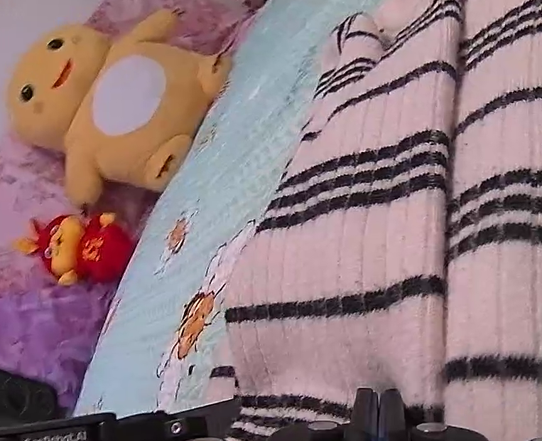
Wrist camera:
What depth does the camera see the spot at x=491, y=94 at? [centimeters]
roughly 17.3 cm

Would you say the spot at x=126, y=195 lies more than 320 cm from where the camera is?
nope

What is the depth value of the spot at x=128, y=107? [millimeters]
roughly 1323 mm

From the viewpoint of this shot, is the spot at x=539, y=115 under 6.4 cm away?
nope

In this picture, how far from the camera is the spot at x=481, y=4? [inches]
roughly 8.5 in

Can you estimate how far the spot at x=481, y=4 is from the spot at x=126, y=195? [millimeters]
roughly 1310 mm

